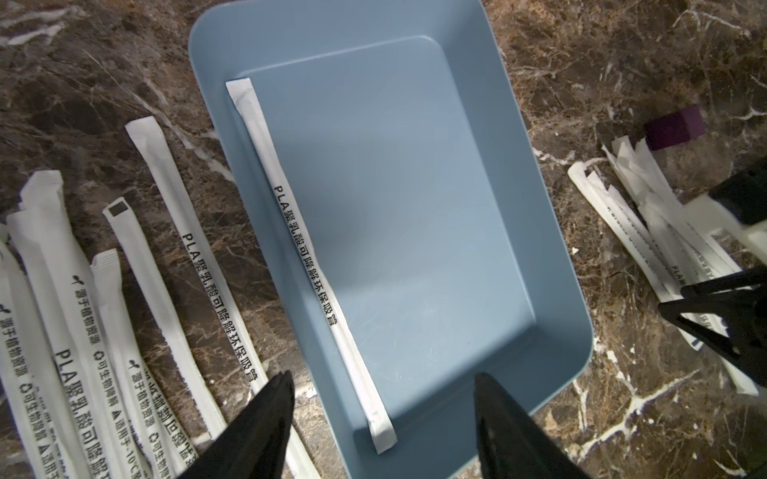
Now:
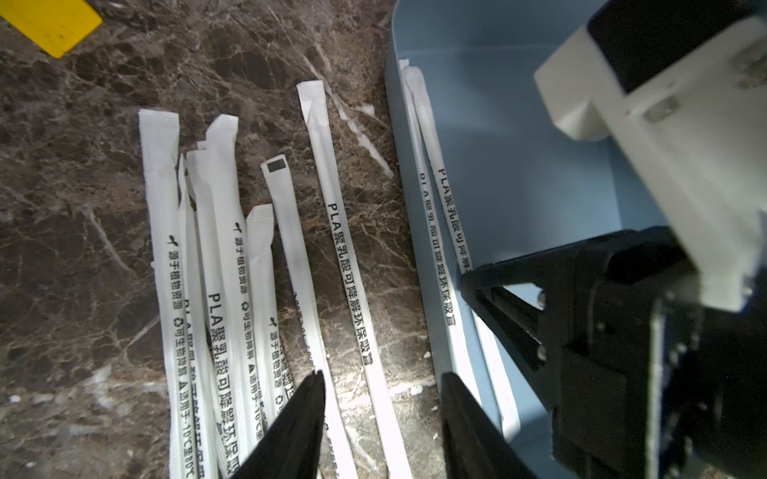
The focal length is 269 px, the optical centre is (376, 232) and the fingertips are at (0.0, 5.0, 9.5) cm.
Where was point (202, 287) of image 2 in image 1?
[48, 347]
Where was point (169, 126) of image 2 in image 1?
out of view
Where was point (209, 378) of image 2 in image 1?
[71, 435]
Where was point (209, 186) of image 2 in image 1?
[38, 245]
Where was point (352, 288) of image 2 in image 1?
[222, 311]
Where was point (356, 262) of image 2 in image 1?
[227, 285]
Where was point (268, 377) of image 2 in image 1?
[139, 418]
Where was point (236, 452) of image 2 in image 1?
out of view
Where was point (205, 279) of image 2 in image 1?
[49, 338]
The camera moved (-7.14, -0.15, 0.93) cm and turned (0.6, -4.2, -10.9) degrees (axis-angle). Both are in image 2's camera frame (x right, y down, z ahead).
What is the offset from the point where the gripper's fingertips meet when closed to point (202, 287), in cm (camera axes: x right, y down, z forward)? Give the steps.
Match in image 1: (48, 347)
Lens distortion: small
With the camera's turn undone = (48, 347) rotated by (-0.6, 4.2, 10.9) degrees = (78, 283)
Parallax in x = 78 - 202 = -124 px
Pixels from centre = 78 - 376 = -298 px
Depth = (focal length * move right - pixels from centre * move ahead) / parallax = (269 * (-7.14) - (-298) * 0.93) / (-124) = (-1920.66 - (-277.14)) / (-124) = -1643.52 / (-124) = 13.3 cm
Right of the camera: about -8.7 cm
Down from the camera: about 2.5 cm
From the fingertips = (right, down, depth) - fingertips = (-8.7, 2.5, 13.3) - (0.0, 5.0, 9.5) = (-8.7, -2.5, 3.8) cm
Between the fingers? no
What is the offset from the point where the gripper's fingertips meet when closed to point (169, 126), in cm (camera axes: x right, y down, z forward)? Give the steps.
Match in image 1: out of view, so can't triangulate
Depth: about 12.8 cm
Right of the camera: about -9.8 cm
Down from the camera: about -4.7 cm
From the fingertips = (right, down, depth) - fingertips = (-9.8, -4.7, 12.8) - (0.0, 5.0, 9.5) = (-9.8, -9.7, 3.3) cm
Between the fingers? no
